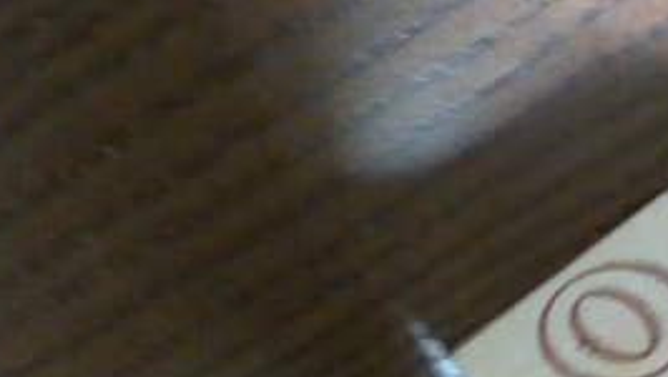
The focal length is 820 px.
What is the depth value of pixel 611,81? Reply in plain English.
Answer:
Pixel 611,81 has a depth from the camera of 8.4 cm.
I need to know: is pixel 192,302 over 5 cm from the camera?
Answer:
Yes.
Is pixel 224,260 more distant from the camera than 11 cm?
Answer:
No.
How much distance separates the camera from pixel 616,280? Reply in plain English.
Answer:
Pixel 616,280 sits 7.8 cm from the camera.
